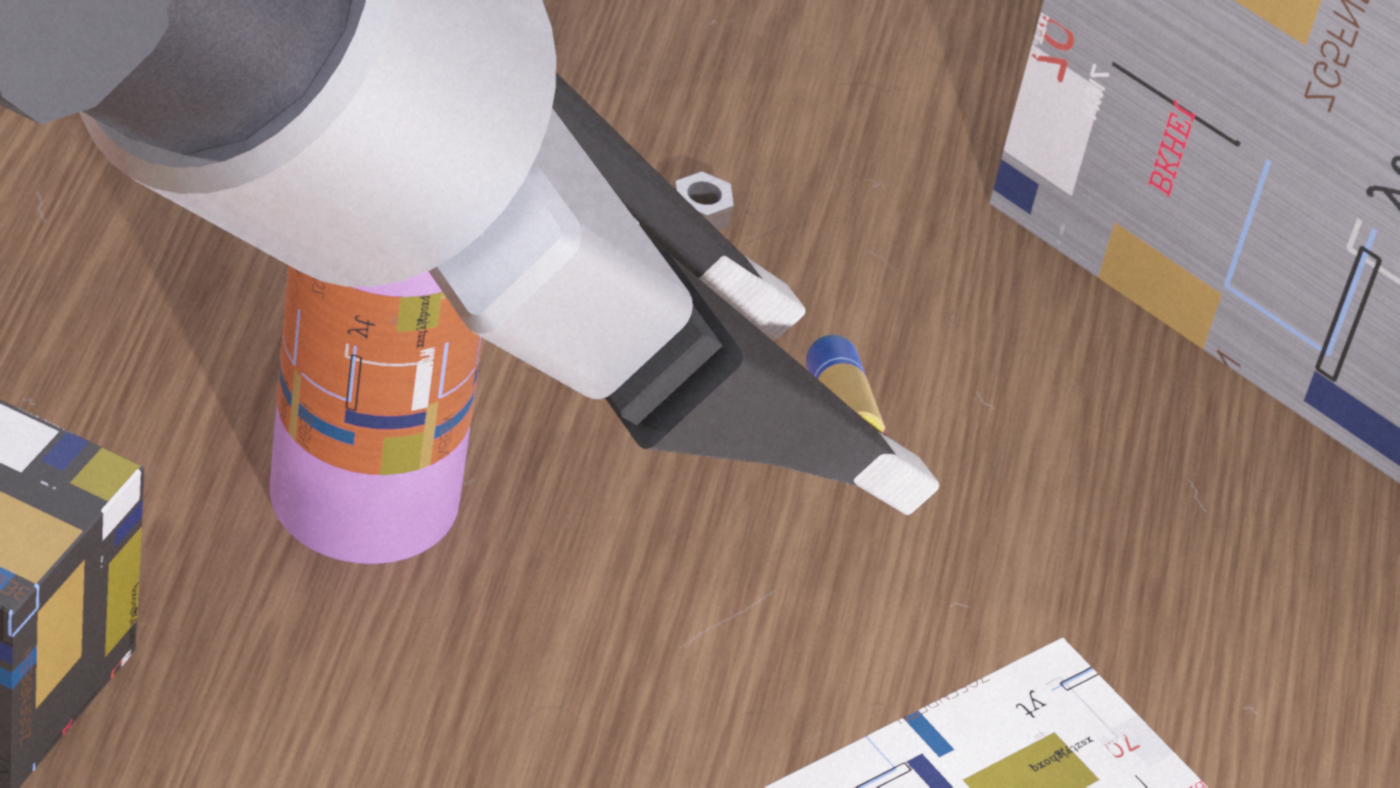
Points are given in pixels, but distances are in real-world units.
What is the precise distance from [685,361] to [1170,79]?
63.5 centimetres

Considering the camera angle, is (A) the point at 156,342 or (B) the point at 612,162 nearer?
(B) the point at 612,162

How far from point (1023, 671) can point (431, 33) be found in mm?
628

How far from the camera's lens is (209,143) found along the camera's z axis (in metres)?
0.517

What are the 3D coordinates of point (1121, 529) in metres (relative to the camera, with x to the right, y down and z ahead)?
(0.138, 0.044, 1.169)

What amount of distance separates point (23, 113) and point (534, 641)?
2.126ft

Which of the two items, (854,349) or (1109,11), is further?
(1109,11)

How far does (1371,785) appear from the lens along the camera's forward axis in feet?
3.628

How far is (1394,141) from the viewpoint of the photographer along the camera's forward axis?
1.134 metres

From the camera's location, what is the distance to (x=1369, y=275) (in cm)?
116.7

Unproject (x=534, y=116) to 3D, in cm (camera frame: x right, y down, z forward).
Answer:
(-2.5, -4.2, 54.7)

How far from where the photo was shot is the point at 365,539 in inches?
43.44

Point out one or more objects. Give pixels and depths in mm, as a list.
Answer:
- nut (710,196): 1249 mm

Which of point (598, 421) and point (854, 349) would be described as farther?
point (598, 421)

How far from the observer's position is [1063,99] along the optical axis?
1.224 meters

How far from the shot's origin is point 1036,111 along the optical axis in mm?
1236

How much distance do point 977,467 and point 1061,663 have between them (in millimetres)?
86

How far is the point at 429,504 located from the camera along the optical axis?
1103 mm
